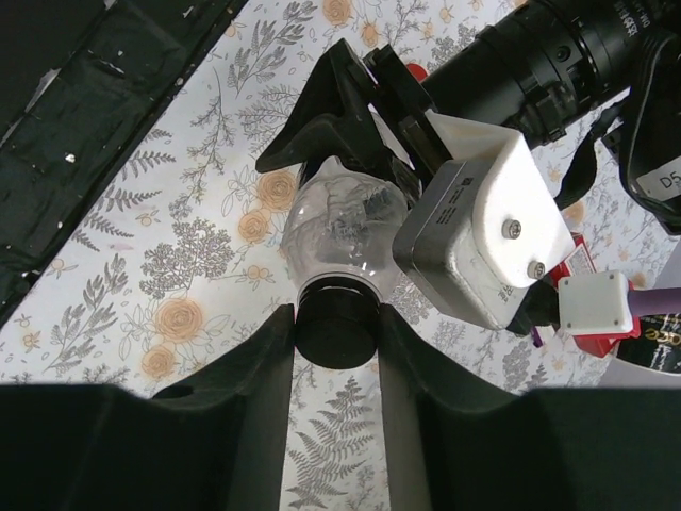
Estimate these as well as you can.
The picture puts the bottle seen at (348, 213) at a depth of 165mm.
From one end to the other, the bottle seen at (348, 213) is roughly 78mm.
